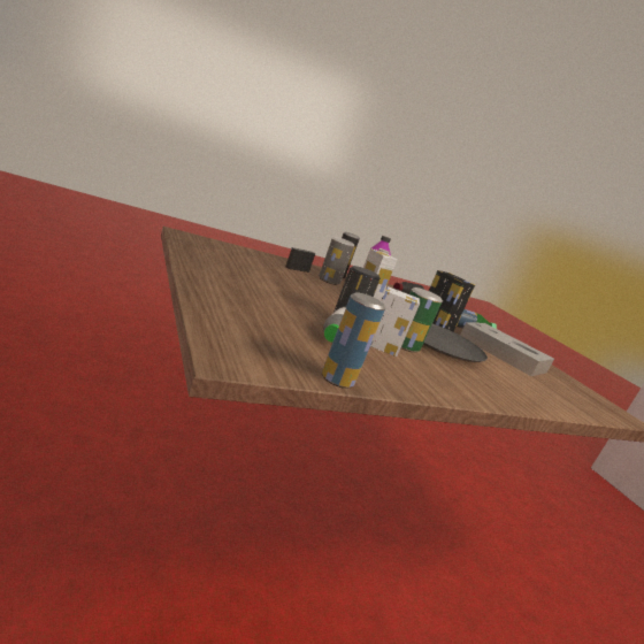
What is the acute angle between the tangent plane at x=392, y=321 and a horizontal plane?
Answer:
About 90°
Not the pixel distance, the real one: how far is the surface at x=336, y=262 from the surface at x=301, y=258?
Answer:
About 4.0 in
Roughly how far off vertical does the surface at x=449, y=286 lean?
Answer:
About 0°
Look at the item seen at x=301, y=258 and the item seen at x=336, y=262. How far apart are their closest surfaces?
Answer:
About 1.2 in
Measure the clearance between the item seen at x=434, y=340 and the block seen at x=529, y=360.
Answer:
About 2.1 in
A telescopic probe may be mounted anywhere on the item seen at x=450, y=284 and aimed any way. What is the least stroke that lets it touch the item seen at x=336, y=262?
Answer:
About 9.2 in
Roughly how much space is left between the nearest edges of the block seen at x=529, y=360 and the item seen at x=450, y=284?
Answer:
About 1.1 in
